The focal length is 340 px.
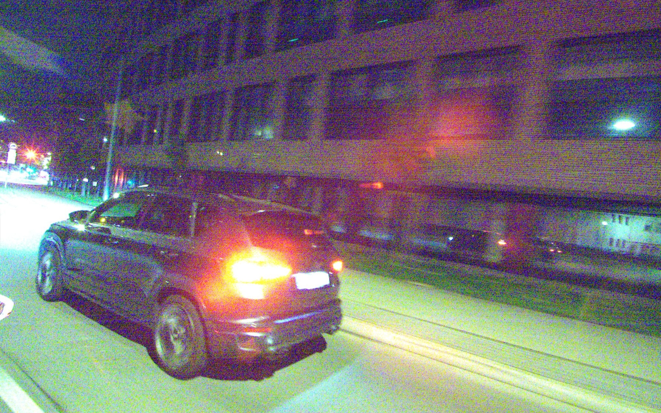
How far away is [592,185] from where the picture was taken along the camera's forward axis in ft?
30.8

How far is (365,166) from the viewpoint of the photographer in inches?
524

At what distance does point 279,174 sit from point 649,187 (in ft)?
47.5

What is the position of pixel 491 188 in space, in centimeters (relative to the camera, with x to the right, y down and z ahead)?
(559, -91, 1187)

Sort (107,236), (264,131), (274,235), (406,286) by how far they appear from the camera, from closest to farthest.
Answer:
(274,235)
(107,236)
(406,286)
(264,131)

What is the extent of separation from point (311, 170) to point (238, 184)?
25.3ft

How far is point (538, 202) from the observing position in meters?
11.6

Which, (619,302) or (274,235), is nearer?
(274,235)

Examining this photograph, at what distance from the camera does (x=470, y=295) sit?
25.1 ft

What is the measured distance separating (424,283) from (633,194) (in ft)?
19.9

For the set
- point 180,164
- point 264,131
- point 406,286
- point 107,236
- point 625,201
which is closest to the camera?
point 107,236

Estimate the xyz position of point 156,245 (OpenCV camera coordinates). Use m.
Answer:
(-1.58, 0.26, 3.07)

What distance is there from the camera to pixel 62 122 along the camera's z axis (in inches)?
2082

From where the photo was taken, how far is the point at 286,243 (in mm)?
2702

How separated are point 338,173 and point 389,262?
4.90 metres

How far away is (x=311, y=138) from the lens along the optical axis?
15.0 metres

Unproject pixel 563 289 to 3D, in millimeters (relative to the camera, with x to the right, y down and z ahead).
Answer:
(6153, 1903, 9033)

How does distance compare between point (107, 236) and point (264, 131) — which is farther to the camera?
point (264, 131)

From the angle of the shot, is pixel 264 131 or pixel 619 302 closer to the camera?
pixel 619 302

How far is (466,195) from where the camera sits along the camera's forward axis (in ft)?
42.2

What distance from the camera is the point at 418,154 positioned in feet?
32.4

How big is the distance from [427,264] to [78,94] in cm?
6913

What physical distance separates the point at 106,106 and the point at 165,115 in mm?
17850
